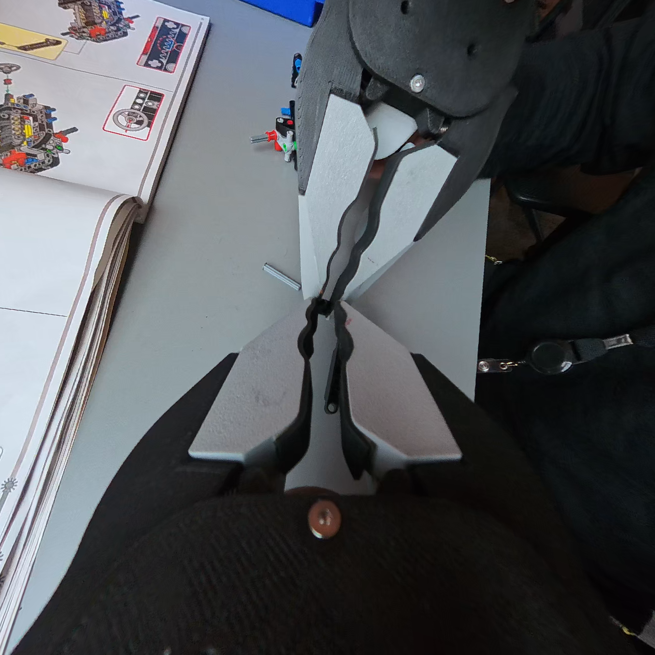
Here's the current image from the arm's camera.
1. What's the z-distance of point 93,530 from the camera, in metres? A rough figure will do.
I'd estimate 0.05 metres.
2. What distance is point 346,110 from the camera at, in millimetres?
The depth is 116 millimetres.
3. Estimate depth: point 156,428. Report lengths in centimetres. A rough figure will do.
7 centimetres, roughly.
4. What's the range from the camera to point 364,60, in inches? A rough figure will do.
Estimated at 4 inches.
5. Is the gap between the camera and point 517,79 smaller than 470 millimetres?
yes
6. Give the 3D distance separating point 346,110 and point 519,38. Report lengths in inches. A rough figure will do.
That's roughly 3 inches.
